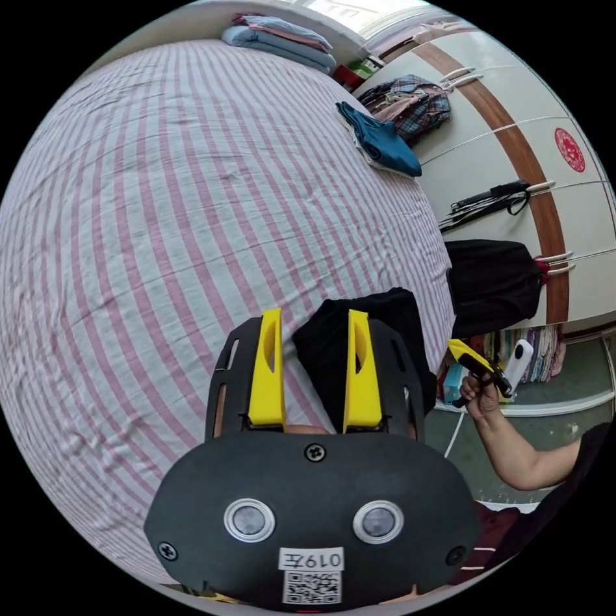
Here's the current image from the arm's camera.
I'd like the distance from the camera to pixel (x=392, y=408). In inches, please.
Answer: 2.5 inches
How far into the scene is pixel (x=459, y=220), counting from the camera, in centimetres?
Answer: 99.2 centimetres
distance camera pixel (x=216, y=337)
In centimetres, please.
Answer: 19.0 centimetres
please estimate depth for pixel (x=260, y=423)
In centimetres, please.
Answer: 6.1 centimetres
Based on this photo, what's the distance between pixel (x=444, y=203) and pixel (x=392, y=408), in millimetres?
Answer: 1655 millimetres
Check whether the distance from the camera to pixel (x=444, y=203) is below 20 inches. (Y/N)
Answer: N
